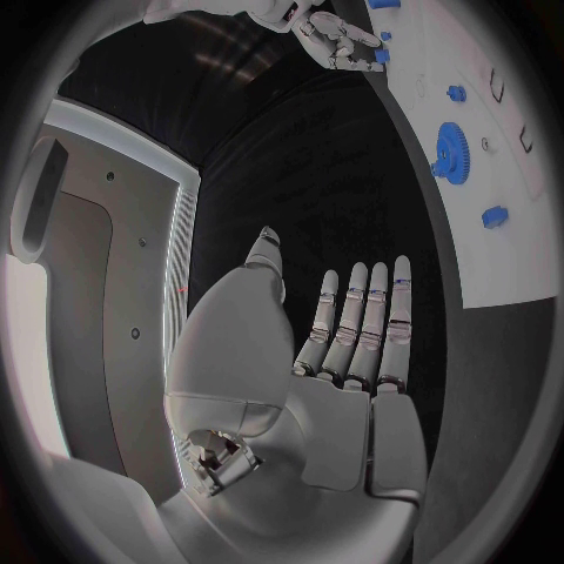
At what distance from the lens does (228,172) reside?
1111mm

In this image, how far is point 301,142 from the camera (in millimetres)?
736

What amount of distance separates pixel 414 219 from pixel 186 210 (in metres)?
1.682

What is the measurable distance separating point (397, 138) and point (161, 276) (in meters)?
1.697

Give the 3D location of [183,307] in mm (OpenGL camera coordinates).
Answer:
(-875, -169, -1208)

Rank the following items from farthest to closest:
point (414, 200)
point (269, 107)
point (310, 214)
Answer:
point (269, 107) > point (310, 214) > point (414, 200)

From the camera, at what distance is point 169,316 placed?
1104 millimetres

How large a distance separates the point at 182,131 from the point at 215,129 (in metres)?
0.308

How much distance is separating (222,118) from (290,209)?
1.084m

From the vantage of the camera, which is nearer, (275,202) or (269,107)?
(275,202)

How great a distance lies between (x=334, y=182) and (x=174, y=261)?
4.340ft

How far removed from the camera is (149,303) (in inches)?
39.35

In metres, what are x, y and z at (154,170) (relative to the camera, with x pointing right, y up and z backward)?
(-1.208, 0.828, -1.037)

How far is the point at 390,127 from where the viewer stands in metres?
0.469

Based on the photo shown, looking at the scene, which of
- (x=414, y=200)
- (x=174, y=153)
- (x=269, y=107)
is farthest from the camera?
(x=174, y=153)

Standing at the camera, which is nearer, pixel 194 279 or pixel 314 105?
pixel 314 105

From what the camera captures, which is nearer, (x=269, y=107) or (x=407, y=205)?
(x=407, y=205)

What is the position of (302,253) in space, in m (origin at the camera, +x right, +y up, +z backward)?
(0.072, 0.099, -0.658)

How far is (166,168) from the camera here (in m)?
1.105

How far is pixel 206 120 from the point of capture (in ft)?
3.294

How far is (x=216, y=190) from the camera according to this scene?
3.840 feet

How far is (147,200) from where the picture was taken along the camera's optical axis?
100.6cm

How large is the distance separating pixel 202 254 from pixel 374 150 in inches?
48.66
